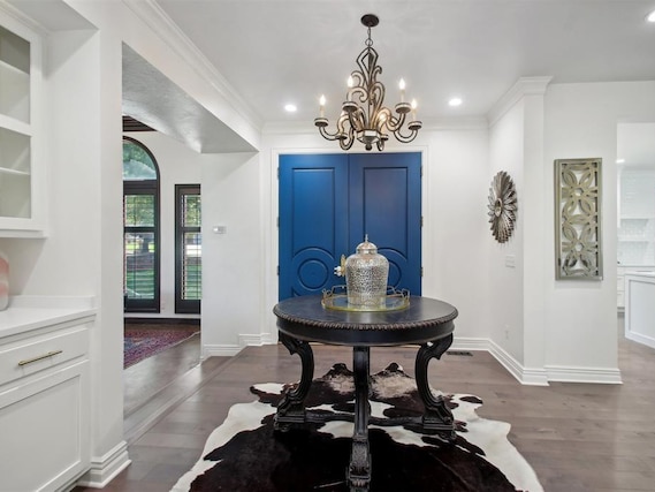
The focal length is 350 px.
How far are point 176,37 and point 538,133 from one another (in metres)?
2.90

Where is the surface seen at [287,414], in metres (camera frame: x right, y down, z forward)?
(-0.24, 1.03, 2.13)

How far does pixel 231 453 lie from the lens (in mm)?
1885

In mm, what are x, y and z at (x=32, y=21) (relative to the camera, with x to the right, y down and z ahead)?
(-1358, -1035, 1626)

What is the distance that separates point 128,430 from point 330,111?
3.20 metres

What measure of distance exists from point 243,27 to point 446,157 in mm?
2542

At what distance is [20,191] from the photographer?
165 cm

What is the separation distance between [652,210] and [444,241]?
5.05m

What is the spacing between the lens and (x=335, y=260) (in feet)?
13.2

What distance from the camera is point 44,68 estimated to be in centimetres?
170

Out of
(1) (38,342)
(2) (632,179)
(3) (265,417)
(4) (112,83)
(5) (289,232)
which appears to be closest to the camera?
(1) (38,342)

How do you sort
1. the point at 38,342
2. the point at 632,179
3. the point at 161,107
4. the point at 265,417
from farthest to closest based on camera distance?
1. the point at 632,179
2. the point at 161,107
3. the point at 265,417
4. the point at 38,342

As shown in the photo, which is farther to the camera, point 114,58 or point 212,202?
point 212,202

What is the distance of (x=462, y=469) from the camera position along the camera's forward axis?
1735 mm

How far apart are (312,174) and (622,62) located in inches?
113

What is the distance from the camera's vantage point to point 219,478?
5.51 ft

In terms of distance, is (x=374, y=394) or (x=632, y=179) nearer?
(x=374, y=394)

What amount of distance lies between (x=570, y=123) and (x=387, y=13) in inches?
79.3

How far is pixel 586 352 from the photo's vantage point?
2.99m

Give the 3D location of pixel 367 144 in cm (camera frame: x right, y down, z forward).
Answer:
(26, -64, 221)

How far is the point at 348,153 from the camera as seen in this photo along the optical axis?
4.01 metres

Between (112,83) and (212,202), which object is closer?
(112,83)

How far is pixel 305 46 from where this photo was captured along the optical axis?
96.1 inches
